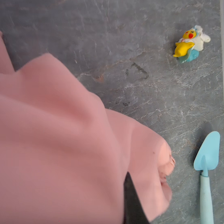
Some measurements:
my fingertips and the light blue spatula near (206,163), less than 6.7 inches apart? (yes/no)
no

